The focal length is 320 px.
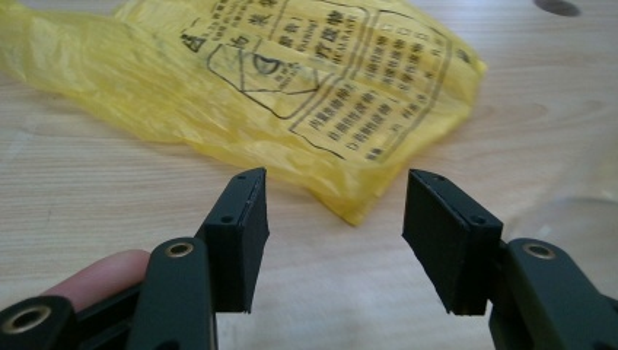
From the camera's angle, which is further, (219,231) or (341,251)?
(341,251)

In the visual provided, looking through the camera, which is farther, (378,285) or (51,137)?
(51,137)

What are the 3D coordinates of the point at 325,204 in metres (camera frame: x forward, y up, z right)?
(0.165, -0.016, 0.010)

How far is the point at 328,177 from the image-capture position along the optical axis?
0.166 m

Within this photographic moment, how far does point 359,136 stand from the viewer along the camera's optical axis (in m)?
0.187

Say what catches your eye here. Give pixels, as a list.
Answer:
- bag (292,95)

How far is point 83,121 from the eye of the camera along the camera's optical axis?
0.626 ft

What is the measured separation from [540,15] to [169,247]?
0.421 metres

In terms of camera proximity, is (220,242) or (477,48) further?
(477,48)

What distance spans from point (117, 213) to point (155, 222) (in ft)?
0.066

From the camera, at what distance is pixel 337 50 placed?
21.7 cm

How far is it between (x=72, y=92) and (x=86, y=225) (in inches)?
3.84

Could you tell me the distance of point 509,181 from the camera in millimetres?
183

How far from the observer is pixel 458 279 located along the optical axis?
7.4 centimetres

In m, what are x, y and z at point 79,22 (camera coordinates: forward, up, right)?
(0.211, 0.102, -0.153)

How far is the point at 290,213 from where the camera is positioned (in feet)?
0.526

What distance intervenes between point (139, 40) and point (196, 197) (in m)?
0.121

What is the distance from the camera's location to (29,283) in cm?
13.1
